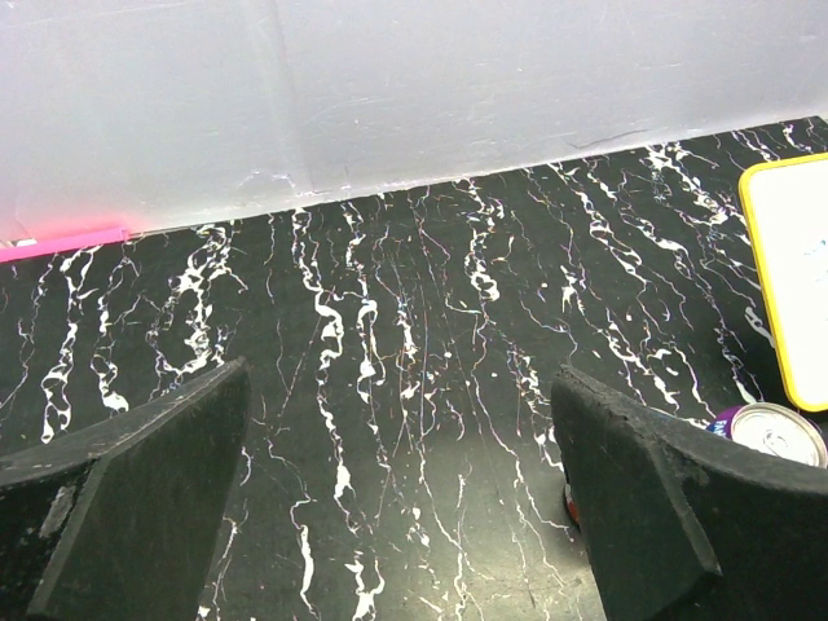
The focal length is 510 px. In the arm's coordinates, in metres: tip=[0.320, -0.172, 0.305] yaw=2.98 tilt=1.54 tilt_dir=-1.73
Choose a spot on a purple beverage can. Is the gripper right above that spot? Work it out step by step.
Purple beverage can: at (766, 427)
Where the gripper would land: (415, 579)
Gap right in the image ≈ 0.225 m
Gap up in the image ≈ 0.064 m
Image right, in the arm's axes = (cos(yaw), sin(yaw)) = (cos(2.98), sin(2.98)) = (-0.987, 0.161)
Image up, in the arm's axes = (-sin(yaw), cos(yaw)) = (-0.161, -0.987)
Move = gap right × image right + gap up × image up = 0.225 × (-0.987, 0.161) + 0.064 × (-0.161, -0.987) = (-0.232, -0.027) m
Target = tip + move = (0.320, -0.172) + (-0.232, -0.027) = (0.088, -0.199) m
Length of the move = √((-0.232)² + (-0.027)²) = 0.234 m
Lined up (within 0.02 m)? 0.234 ≥ 0.02, so no
